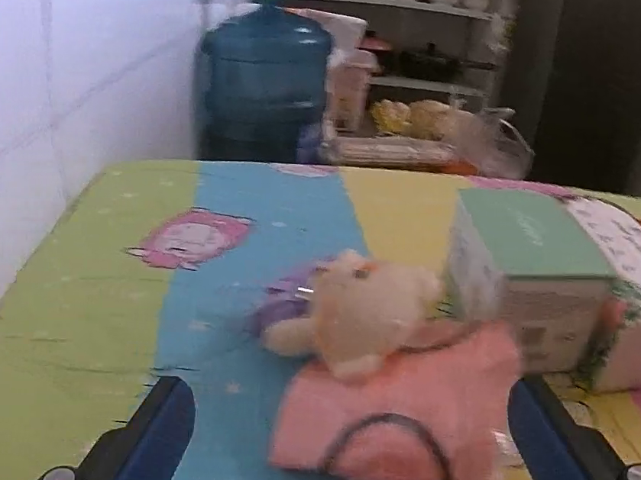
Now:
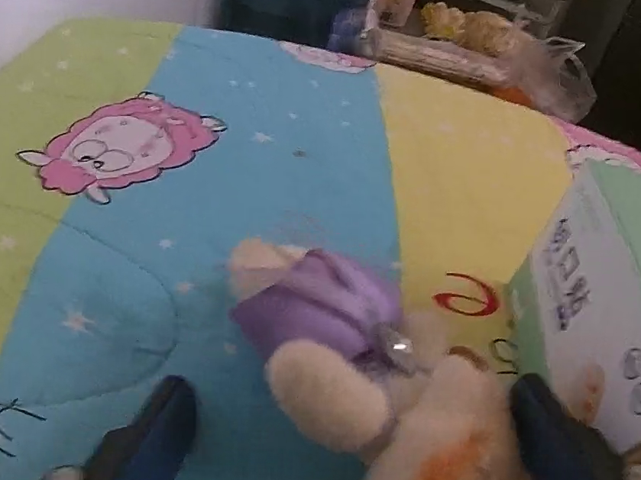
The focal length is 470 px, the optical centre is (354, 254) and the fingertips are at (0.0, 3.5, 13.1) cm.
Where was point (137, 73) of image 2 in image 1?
[184, 196]
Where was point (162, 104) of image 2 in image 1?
[208, 213]
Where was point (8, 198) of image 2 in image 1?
[125, 274]
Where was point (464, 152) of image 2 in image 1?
[404, 211]
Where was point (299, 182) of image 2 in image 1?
[306, 246]
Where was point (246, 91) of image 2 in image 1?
[257, 198]
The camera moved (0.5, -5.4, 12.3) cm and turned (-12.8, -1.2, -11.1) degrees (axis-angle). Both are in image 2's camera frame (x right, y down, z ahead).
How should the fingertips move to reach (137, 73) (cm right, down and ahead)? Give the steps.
Same point in image 1: (184, 196)
Lens distortion: too large to triangulate
Estimated depth ≈ 22.5 cm
Right of the camera ≈ -11.9 cm
Down from the camera ≈ -10.0 cm
From the fingertips = (right, down, depth) − fingertips = (-11.9, -10.0, 22.5) − (0.0, 3.5, 13.1) = (-11.9, -13.5, 9.4) cm
Would closing now pinch that exact spot? no
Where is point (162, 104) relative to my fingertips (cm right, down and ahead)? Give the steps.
Same point in image 1: (208, 213)
Lens distortion: too large to triangulate
Estimated depth ≈ 21.0 cm
Right of the camera ≈ -9.5 cm
Down from the camera ≈ -7.5 cm
From the fingertips = (right, down, depth) − fingertips = (-9.5, -7.5, 21.0) − (0.0, 3.5, 13.1) = (-9.5, -11.0, 7.9) cm
Would closing now pinch that exact spot? no
